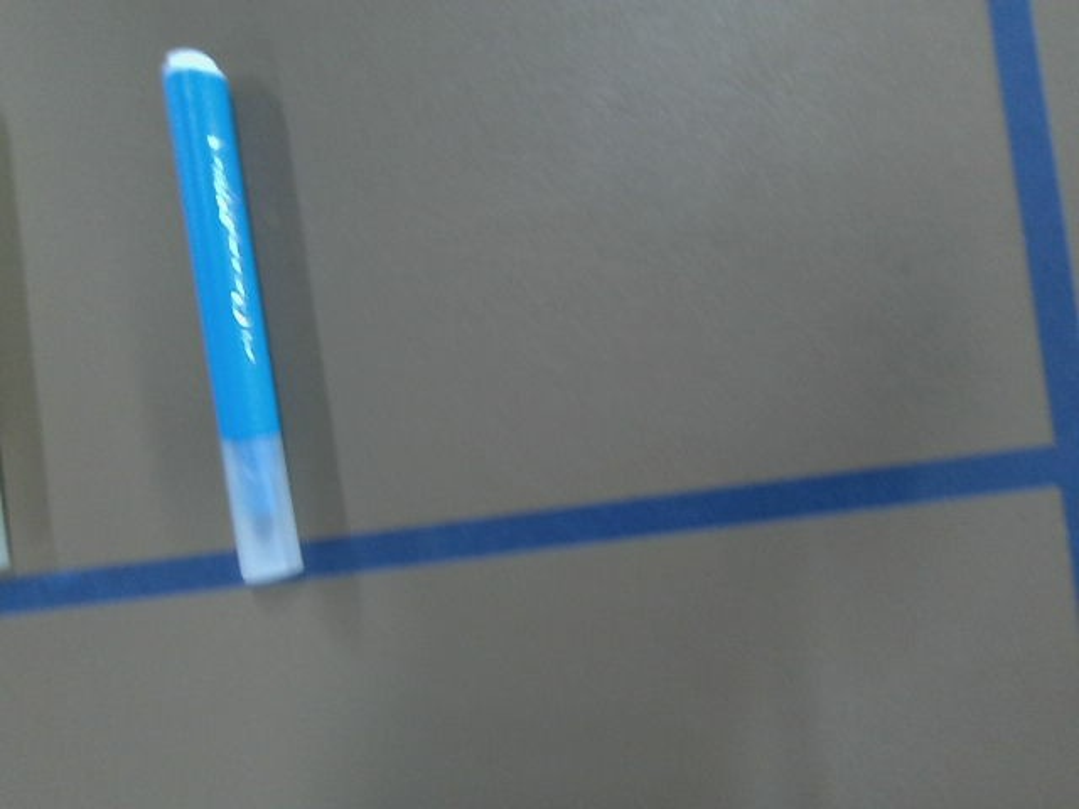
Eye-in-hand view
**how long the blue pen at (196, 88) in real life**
0.139 metres

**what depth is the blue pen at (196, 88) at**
0.199 metres

